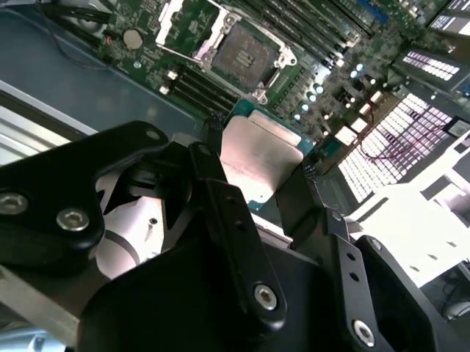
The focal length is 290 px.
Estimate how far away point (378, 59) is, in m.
0.328
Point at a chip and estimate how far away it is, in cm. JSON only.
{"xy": [244, 58], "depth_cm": 32.8}
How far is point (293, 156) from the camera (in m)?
0.145
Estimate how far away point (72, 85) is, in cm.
34.4
